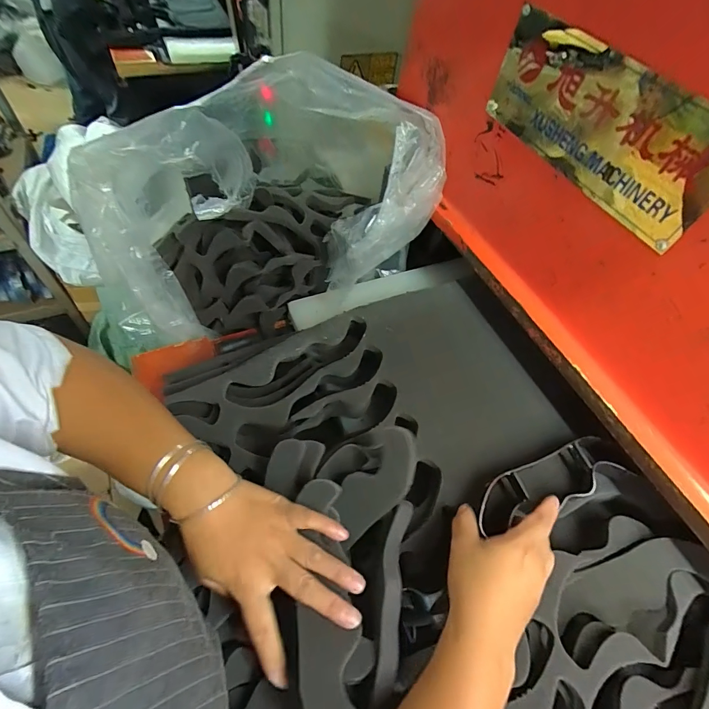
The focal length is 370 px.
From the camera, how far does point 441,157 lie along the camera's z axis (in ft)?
1.912

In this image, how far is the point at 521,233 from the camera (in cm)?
48.4

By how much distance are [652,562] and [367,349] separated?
392 millimetres

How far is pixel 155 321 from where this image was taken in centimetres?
52.6

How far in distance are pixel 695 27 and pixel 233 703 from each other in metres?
0.652

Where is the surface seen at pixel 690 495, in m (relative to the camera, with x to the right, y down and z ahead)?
(0.330, 0.138, 0.367)

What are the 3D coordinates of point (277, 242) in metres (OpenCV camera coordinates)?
(-0.127, -0.187, 0.622)

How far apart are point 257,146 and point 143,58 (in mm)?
578

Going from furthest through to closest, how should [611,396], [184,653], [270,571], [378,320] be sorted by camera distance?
[378,320] → [611,396] → [270,571] → [184,653]

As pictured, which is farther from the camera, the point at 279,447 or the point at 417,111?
the point at 417,111

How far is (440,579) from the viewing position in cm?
38.3

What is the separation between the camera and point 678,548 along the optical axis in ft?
1.279

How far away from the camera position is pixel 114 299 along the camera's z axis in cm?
109.7

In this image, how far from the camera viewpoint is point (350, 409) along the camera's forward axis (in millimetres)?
478

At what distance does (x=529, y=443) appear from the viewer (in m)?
0.454

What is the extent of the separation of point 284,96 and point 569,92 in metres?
0.400

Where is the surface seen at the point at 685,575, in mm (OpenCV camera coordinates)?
(338, 226, 382)

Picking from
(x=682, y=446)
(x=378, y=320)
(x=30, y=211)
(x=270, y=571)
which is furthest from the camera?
(x=30, y=211)

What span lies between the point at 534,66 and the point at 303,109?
34.2 centimetres

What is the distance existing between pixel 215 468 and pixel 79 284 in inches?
40.71

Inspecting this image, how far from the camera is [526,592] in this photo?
0.312 metres

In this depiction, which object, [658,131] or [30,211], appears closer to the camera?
[658,131]

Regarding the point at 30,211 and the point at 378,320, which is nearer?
the point at 378,320
